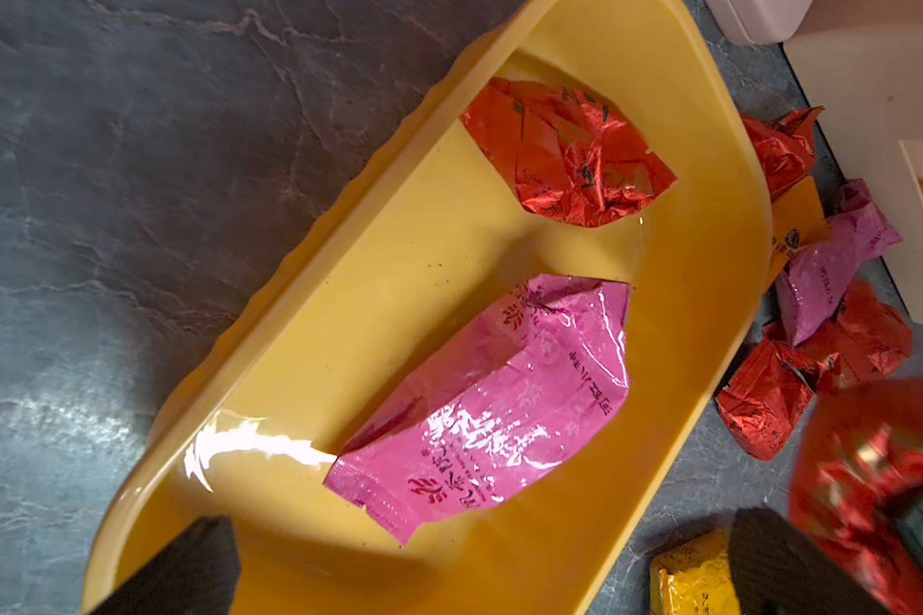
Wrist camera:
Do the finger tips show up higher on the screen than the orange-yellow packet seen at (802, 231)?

no

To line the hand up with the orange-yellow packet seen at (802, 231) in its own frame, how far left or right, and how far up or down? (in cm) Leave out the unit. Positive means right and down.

+17.5, +3.7

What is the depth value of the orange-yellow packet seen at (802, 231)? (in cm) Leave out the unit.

28.7

